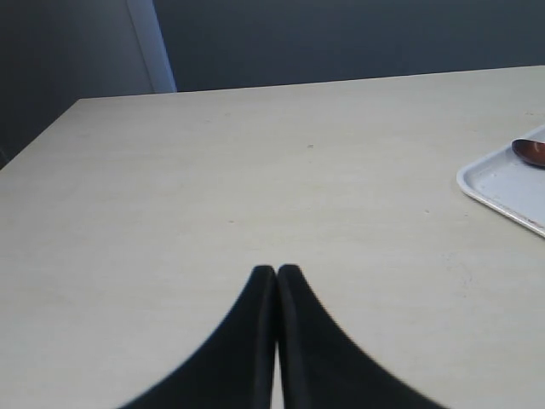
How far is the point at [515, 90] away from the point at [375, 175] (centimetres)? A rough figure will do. Looks like 29 cm.
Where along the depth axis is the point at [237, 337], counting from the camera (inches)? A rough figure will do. 3 in or so.
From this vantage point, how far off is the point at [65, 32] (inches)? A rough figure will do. The camera is 36 in from the point at [65, 32].
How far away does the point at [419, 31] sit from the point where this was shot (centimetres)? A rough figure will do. 88 cm or so.
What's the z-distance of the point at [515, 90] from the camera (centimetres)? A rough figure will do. Around 59 cm.
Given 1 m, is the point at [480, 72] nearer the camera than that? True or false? true
